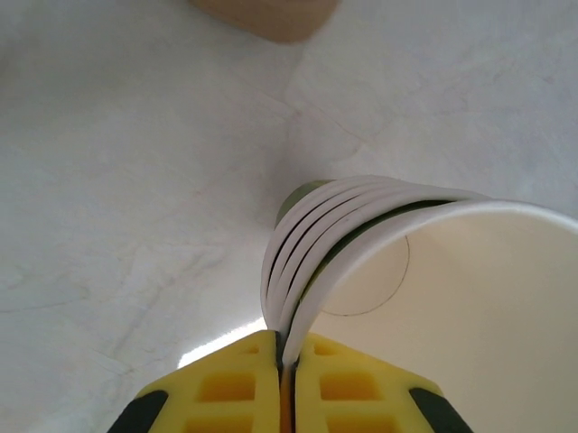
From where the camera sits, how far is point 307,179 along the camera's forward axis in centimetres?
27.9

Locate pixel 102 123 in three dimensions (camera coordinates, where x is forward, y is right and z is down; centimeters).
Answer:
(24.8, -12.8, -6.7)

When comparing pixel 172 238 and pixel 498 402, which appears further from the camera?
pixel 172 238

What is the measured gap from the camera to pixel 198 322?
27.8 cm

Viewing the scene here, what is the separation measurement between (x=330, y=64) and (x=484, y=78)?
135mm

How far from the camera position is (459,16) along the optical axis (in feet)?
0.930

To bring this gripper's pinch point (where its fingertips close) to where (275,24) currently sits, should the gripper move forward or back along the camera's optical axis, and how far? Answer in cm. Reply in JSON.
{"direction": "forward", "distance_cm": 10.6}

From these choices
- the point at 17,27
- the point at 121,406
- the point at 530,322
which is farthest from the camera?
the point at 121,406

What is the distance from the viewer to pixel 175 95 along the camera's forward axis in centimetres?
25.4

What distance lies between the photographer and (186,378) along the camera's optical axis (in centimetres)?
6.6

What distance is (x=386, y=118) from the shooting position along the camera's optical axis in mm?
284

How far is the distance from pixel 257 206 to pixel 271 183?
20 millimetres

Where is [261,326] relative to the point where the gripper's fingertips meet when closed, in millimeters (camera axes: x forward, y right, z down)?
(193, -19, 52)

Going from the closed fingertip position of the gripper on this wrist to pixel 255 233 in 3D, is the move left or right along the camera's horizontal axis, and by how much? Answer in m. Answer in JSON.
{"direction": "left", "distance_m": 0.023}

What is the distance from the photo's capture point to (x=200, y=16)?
0.251 meters

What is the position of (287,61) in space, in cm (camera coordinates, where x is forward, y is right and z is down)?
(26.5, 0.3, -11.7)

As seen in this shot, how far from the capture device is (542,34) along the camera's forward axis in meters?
0.298

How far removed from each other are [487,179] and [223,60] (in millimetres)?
240

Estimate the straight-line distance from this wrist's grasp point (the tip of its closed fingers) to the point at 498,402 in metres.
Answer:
0.096

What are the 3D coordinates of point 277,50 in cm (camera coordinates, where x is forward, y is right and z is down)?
(26.3, -0.5, -12.4)

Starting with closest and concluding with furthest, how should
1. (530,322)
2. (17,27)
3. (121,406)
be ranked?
(530,322)
(17,27)
(121,406)

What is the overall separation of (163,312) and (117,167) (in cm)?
11.4

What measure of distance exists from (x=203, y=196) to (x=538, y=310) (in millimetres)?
213

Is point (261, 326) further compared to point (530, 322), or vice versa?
point (261, 326)

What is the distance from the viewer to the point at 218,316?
280mm

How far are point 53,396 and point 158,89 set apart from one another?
0.243m

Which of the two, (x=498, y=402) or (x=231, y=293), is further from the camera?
(x=231, y=293)
